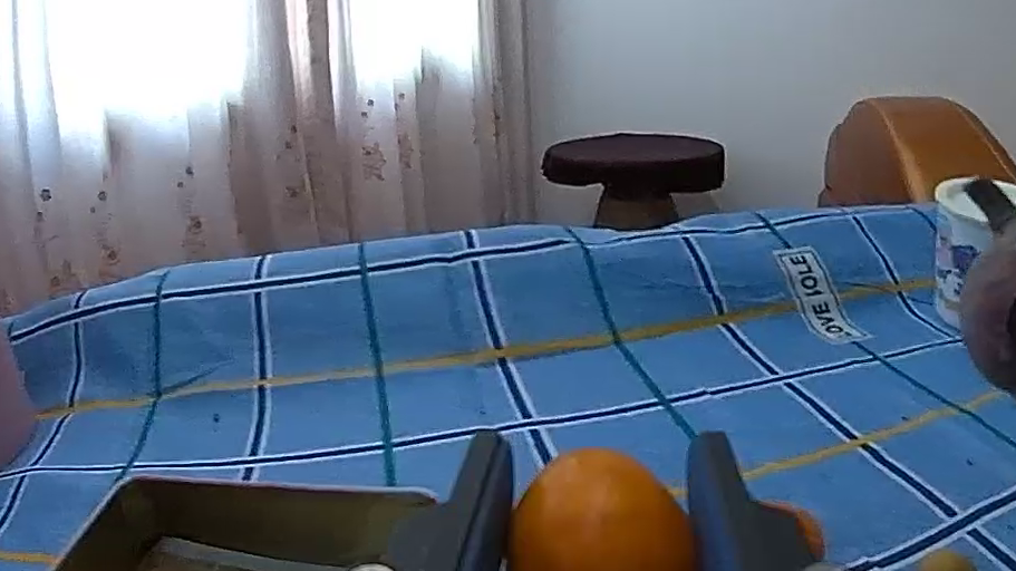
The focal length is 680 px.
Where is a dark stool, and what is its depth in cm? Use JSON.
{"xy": [639, 170], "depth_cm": 211.4}
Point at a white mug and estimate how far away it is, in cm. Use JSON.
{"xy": [961, 230], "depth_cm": 43.3}
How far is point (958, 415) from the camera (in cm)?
34.6
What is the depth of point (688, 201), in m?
2.457
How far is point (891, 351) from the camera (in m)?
0.433
